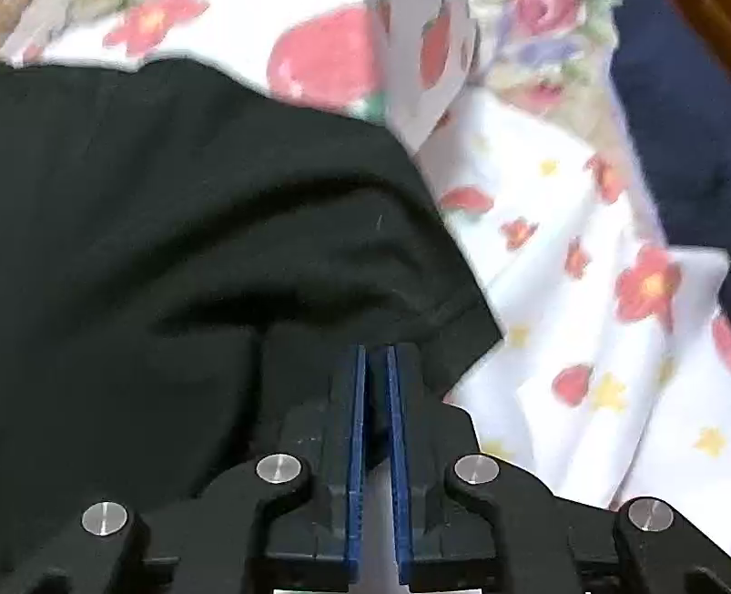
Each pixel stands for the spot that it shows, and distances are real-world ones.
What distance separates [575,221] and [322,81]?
245 mm

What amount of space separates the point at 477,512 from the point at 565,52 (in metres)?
0.63

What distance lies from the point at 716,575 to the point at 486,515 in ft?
0.11

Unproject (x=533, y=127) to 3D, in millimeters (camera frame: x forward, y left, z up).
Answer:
(494, -154, 153)

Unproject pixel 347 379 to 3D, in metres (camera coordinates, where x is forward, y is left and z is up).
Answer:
(0.106, 0.003, -0.015)

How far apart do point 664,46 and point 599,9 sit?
10.6 centimetres

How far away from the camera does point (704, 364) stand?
0.33 meters

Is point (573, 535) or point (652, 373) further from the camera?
point (652, 373)

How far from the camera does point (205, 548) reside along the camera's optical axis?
0.216 feet

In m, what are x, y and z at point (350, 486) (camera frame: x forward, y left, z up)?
(0.080, 0.002, -0.028)

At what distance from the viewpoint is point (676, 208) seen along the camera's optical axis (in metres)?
0.44

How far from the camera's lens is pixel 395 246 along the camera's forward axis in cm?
15.6

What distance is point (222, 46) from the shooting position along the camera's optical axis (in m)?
0.27

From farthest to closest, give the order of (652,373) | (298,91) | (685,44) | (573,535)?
1. (685,44)
2. (652,373)
3. (298,91)
4. (573,535)

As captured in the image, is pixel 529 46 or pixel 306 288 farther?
pixel 529 46

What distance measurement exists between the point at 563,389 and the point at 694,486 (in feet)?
0.35

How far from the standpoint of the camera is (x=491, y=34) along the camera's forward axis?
62.1 cm

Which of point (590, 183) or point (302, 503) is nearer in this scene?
point (302, 503)

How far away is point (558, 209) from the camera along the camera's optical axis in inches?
16.31

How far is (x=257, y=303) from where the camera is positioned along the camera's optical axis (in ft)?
0.51

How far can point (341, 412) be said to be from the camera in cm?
9.7

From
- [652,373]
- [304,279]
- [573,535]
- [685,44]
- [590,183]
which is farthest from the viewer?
[685,44]

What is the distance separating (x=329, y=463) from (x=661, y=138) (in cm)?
52.9
